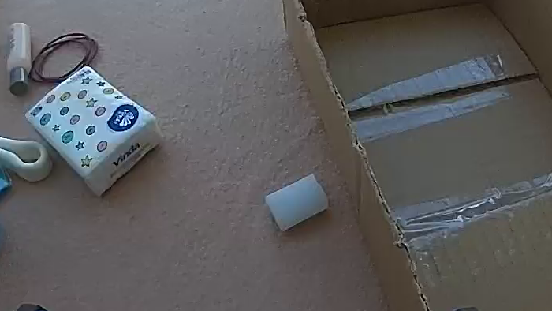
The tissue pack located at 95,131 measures 5.4 centimetres across.
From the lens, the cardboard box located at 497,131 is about 26.8 centimetres away.
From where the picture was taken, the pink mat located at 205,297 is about 24.0 centimetres away.
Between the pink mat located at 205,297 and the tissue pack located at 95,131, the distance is 11.3 centimetres.
